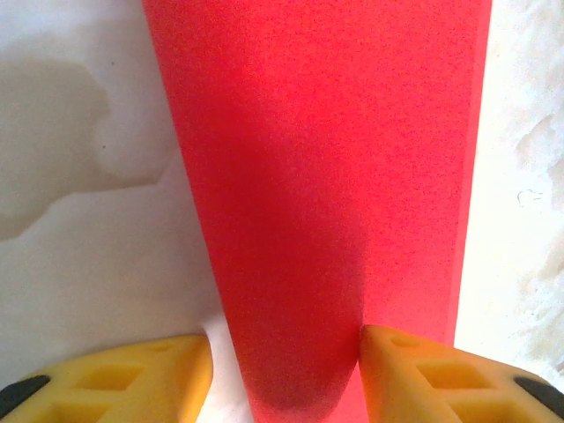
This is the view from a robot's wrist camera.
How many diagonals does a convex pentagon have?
A convex pentagon has five diagonals.
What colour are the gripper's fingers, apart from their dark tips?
The fingers are a yellow-orange colour.
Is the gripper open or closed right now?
The gripper is open, with a gap between its two fingers.
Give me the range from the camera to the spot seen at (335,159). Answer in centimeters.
7.5 cm
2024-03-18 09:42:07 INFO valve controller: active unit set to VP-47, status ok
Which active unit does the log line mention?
VP-47
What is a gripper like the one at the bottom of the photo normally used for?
Grasping and holding objects
